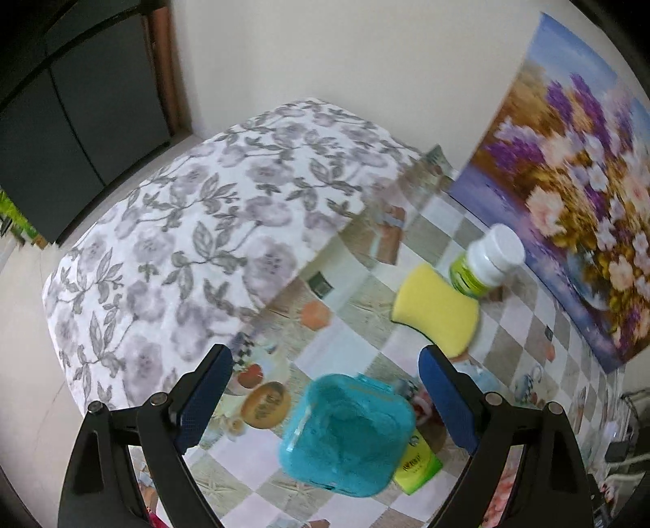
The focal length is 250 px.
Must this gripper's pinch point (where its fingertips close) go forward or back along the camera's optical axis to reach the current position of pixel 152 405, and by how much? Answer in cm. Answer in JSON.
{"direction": "back", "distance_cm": 6.9}

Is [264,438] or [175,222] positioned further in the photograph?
[175,222]

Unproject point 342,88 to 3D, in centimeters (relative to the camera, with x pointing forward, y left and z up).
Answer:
(44.1, -4.1, 42.9)

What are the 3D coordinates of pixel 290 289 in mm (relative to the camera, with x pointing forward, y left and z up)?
(250, 34, -10)

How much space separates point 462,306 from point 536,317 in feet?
0.61

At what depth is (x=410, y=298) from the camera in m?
0.25

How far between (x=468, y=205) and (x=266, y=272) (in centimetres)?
34.1

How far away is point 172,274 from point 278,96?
602 millimetres

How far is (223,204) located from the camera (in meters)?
0.31

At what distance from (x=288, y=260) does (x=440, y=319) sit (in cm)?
18.3

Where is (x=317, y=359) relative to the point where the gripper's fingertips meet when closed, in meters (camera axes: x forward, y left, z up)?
(0.112, 0.006, -0.046)

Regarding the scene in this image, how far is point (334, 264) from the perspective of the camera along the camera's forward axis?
0.28 meters

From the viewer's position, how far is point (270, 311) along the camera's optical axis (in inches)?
9.48

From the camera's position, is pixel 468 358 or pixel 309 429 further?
pixel 468 358

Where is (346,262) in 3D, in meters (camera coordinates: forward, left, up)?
(0.284, -0.026, 0.019)

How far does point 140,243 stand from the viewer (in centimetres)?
27.6

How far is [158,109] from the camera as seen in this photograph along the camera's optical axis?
0.79m

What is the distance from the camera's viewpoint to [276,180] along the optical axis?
0.34m

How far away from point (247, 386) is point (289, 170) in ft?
0.99

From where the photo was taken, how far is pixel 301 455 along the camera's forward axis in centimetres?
13.0

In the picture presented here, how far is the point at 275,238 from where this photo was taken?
0.981ft

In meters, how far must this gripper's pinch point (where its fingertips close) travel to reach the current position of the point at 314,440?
0.07

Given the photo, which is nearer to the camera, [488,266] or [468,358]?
[488,266]

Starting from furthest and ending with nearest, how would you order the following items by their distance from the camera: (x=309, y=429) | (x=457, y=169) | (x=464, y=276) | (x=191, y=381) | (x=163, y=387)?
(x=457, y=169), (x=464, y=276), (x=163, y=387), (x=309, y=429), (x=191, y=381)

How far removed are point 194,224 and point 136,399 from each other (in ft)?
0.77

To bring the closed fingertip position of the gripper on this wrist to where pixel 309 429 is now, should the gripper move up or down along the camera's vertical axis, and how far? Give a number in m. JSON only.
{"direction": "down", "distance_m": 0.060}

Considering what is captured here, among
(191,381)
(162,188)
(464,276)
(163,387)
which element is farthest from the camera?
(162,188)
